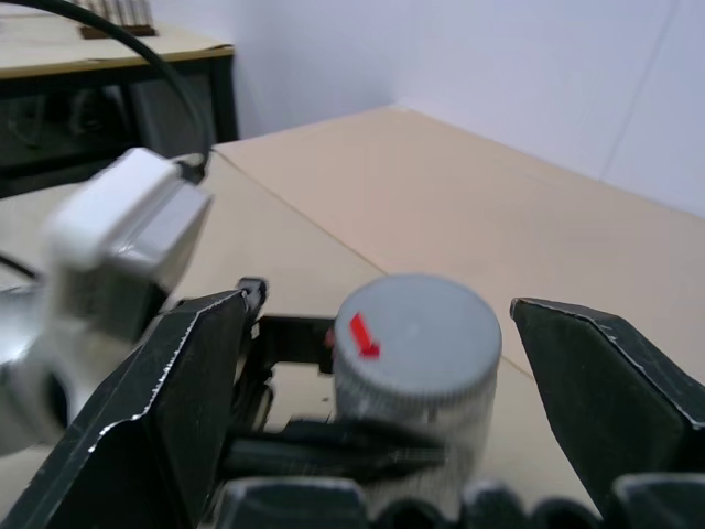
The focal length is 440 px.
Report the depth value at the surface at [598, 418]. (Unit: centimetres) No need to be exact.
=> 7 centimetres.
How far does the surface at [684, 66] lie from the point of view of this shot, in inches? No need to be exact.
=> 19 inches.
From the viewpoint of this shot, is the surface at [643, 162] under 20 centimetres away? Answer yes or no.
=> No.
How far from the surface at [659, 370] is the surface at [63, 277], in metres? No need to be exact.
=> 0.13 metres.
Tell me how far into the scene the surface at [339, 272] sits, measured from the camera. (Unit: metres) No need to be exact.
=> 0.40 metres.
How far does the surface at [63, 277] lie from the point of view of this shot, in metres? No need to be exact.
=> 0.11 metres.
